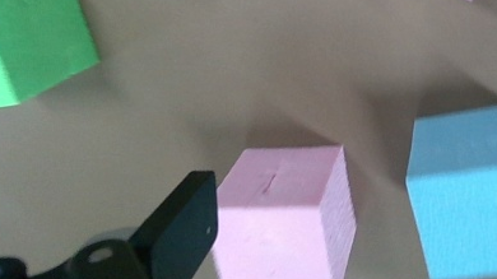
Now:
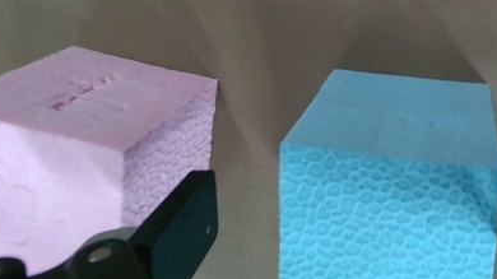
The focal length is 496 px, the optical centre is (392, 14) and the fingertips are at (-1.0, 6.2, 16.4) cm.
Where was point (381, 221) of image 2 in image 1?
[473, 210]
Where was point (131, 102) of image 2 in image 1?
[303, 176]
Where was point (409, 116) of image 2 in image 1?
[471, 142]
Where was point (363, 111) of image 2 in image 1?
[444, 147]
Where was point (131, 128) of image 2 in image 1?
[314, 192]
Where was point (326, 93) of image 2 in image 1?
[418, 140]
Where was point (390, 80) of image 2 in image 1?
[452, 119]
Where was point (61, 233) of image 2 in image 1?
[294, 262]
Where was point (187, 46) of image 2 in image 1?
[315, 129]
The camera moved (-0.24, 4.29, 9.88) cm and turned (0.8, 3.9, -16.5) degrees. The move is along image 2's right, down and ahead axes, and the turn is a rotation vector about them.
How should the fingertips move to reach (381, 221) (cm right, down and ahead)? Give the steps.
In image 1: (473, 210)
Lens distortion: small
Without the rotation = (473, 210) rotated by (-0.8, -3.9, 16.5) degrees = (380, 227)
Disparity in y = 227 − 221 = 6 px, too small to triangulate
Depth by eye ≈ 13.0 cm
Right of the camera = (x − centre x) × depth ÷ focal length = (381 − 392) × 13.0 ÷ 496 = -0.3 cm
Down from the camera = (y − centre y) × depth ÷ focal length = (221 − 14) × 13.0 ÷ 496 = 5.4 cm
From the fingertips = (right, down, depth) − fingertips = (-0.3, 5.4, 13.0) − (-1.0, 6.2, 16.4) = (0.7, -0.8, -3.4) cm
Would closing now pinch that exact spot? maybe
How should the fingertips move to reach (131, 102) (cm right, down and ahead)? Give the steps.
In image 1: (303, 176)
Lens distortion: small
Without the rotation = (303, 176) rotated by (-0.8, -3.9, 16.5) degrees = (223, 149)
Disparity in x = 223 − 131 = 92 px
Pixels from centre = 223 − 392 = -169 px
Depth = (focal length × move right − pixels from centre × move ahead) ÷ disparity = (496 × (-0.24) − (-169) × 9.88) ÷ 92 = (-119.04 − (-1669.72)) ÷ 92 = 1550.68 ÷ 92 = 16.9 cm
Right of the camera = (x − centre x) × depth ÷ focal length = (131 − 392) × 16.9 ÷ 496 = -8.9 cm
Down from the camera = (y − centre y) × depth ÷ focal length = (102 − 14) × 16.9 ÷ 496 = 3.0 cm
From the fingertips = (right, down, depth) − fingertips = (-8.9, 3.0, 16.9) − (-1.0, 6.2, 16.4) = (-7.9, -3.2, 0.5) cm
Would closing now pinch that exact spot? no
